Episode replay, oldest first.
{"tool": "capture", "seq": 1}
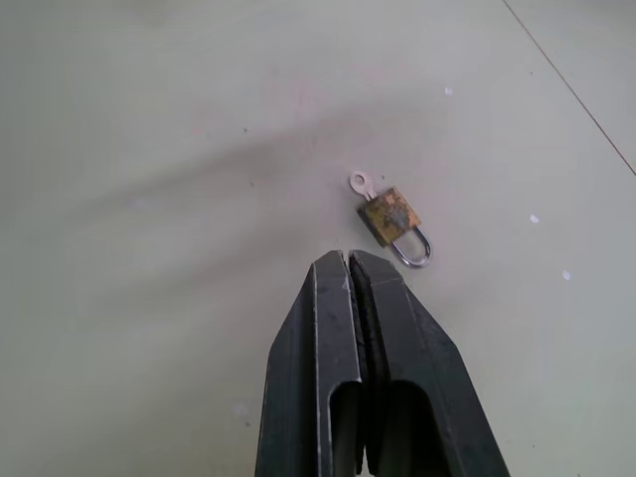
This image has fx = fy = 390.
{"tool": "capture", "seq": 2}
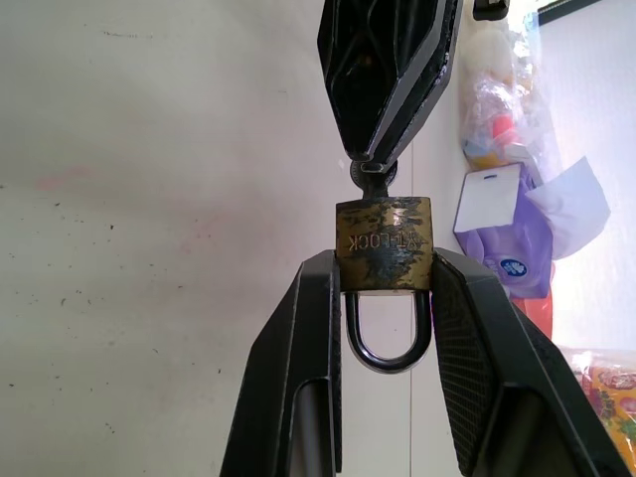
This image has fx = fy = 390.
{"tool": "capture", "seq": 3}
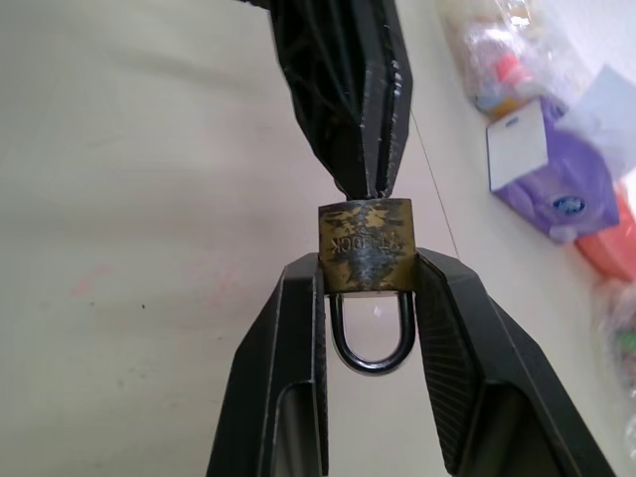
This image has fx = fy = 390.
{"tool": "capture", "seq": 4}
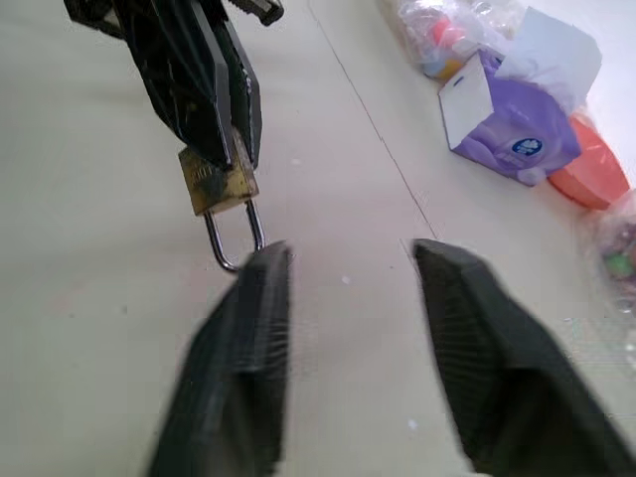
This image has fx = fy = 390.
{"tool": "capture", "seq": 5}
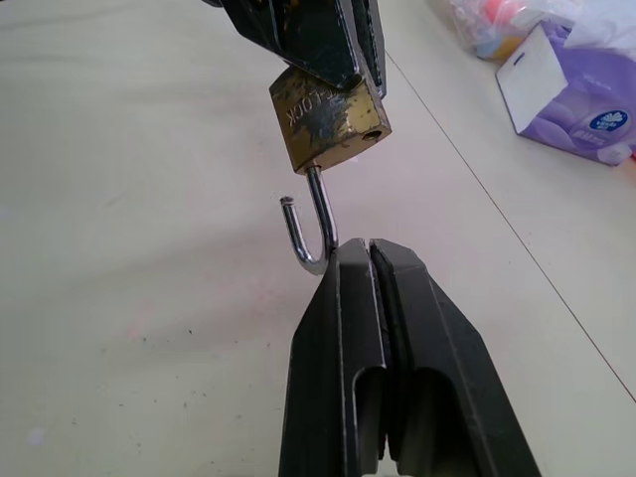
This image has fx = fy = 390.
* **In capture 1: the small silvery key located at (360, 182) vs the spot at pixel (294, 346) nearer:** the spot at pixel (294, 346)
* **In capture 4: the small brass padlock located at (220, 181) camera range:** 12.5 cm
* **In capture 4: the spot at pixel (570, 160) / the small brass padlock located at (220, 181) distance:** 36.5 cm
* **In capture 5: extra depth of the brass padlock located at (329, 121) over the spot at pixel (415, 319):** 3.6 cm
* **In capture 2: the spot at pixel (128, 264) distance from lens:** 14.2 cm
